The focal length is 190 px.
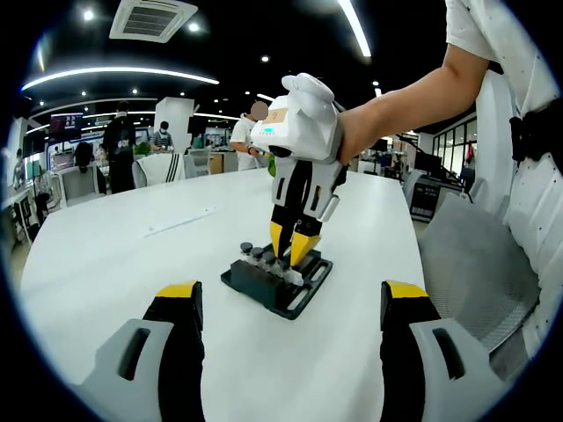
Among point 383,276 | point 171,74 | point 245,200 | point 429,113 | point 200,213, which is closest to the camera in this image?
point 429,113

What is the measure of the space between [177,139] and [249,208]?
17.910 ft

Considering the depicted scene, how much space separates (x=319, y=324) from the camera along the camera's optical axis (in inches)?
7.77

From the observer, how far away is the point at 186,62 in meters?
2.724

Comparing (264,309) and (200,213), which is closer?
(264,309)

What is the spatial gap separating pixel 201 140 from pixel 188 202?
3.843 m

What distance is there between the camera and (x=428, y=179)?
7.514 ft

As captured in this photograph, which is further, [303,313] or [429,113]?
[303,313]

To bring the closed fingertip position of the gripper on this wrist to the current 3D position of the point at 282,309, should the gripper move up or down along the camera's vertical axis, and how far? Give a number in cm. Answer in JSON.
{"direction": "down", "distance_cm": 7.9}

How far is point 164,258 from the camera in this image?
29.6cm

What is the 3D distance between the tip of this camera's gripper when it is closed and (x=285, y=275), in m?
0.119

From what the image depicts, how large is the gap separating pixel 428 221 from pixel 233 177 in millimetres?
2988

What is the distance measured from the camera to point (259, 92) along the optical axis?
512.3 cm

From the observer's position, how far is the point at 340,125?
0.182 metres

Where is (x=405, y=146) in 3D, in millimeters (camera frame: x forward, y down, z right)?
(4780, -1813, 3643)

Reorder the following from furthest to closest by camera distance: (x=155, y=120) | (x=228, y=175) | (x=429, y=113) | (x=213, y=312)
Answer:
(x=155, y=120) → (x=228, y=175) → (x=213, y=312) → (x=429, y=113)

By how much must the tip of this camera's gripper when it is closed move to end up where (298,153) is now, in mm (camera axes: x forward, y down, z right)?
(52, -106, 6)

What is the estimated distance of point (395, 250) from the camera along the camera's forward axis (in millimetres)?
379

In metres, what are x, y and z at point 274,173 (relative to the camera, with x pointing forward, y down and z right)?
(0.835, -0.140, -0.064)

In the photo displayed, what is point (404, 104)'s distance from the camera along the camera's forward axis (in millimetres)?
161

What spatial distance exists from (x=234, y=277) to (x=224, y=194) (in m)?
0.562

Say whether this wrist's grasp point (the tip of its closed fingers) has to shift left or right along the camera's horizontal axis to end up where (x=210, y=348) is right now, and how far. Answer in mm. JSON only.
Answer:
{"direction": "left", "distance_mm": 90}

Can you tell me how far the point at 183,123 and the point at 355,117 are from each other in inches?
239.92

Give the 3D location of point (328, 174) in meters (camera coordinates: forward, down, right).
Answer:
(0.185, -0.031, 0.041)

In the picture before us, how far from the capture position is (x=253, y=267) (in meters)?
0.241

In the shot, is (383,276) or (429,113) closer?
(429,113)

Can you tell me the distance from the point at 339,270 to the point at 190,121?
4.331 meters
